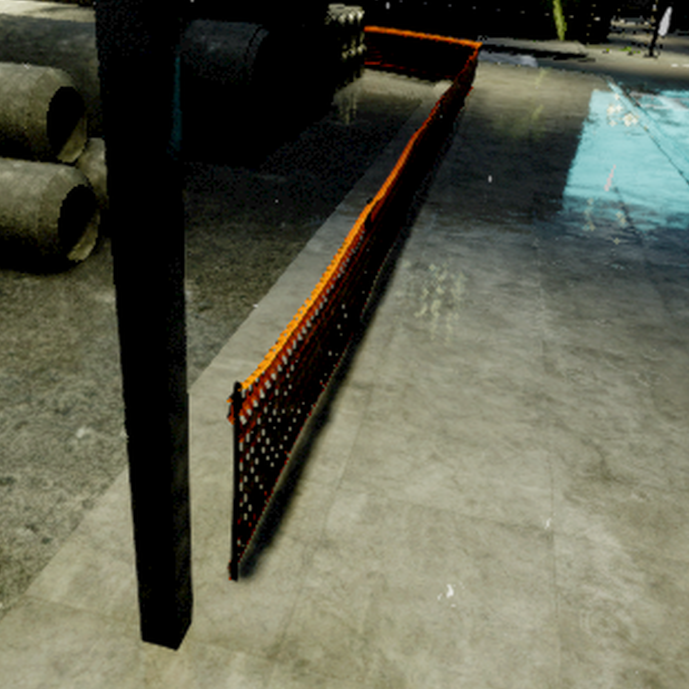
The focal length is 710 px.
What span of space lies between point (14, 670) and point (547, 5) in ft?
135

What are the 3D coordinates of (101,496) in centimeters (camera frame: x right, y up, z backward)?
(-145, -91, -418)

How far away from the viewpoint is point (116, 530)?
3.75 m

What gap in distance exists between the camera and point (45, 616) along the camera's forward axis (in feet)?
10.6

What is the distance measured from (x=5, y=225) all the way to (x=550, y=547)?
5524 mm

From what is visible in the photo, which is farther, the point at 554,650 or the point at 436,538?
the point at 436,538

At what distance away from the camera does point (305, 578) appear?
3.57 metres

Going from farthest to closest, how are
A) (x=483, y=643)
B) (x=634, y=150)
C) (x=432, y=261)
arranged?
(x=634, y=150) > (x=432, y=261) > (x=483, y=643)

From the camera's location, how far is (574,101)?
19142 millimetres

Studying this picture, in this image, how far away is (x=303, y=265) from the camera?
7277mm

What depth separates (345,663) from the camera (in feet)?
10.3

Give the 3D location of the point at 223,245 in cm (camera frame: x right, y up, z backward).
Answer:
(-138, 111, -799)

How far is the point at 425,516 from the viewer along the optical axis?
13.3ft

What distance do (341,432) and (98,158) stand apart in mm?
4676

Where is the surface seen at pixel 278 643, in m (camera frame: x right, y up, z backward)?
(-0.30, -1.36, -3.21)

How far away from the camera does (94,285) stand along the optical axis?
677 centimetres

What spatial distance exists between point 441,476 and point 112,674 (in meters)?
2.20

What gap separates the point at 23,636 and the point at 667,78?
3118 cm

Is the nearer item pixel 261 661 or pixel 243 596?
pixel 261 661

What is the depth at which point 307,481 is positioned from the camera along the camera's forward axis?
4.25 meters

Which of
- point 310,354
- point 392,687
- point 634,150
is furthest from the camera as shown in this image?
point 634,150

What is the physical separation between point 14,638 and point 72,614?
0.26m
